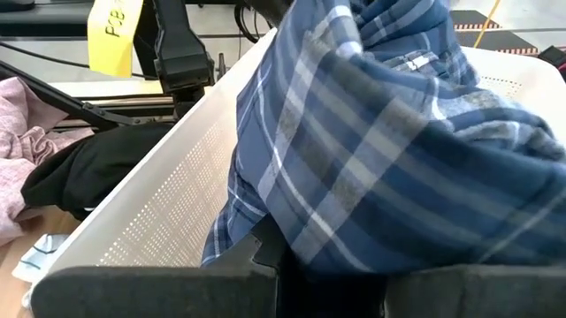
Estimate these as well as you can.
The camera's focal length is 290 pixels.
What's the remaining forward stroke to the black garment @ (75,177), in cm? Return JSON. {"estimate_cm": 18.3}
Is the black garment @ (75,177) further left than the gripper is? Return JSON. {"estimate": true}
